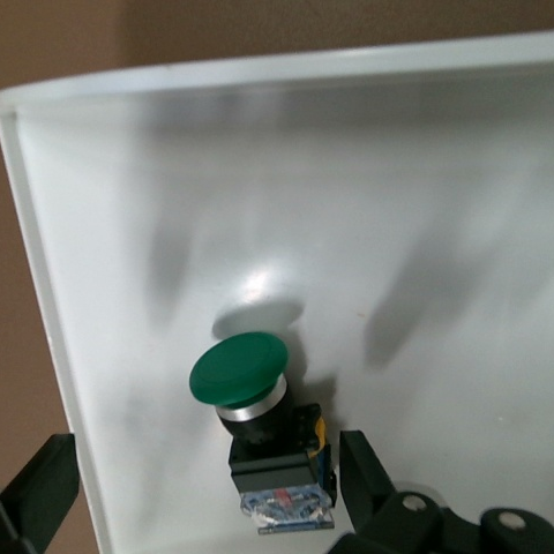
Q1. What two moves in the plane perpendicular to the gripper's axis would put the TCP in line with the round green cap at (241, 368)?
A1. right by 1.2 cm; up by 2.5 cm

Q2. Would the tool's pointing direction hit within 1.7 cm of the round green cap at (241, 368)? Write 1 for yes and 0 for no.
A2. 0

